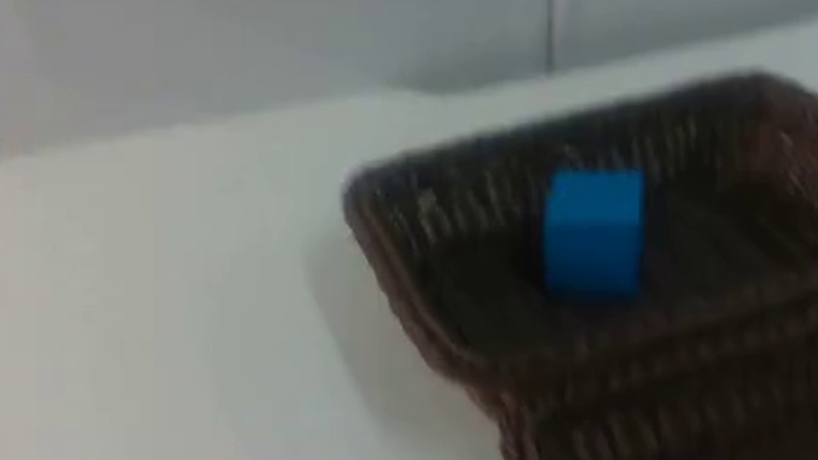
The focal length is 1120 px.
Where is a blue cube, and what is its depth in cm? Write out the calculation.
Position in the image: (596, 207)
Endpoints: (593, 172), (593, 294)
Apparent size = 294 − 172 = 122 px
Physical size ≈ 6.7 cm
Distance from the camera = focal length × physical size ÷ apparent size = 1120 × 6.7 ÷ 122 = 61.5 cm
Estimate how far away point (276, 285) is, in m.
0.65
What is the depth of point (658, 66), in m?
0.83
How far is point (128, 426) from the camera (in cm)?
57.2
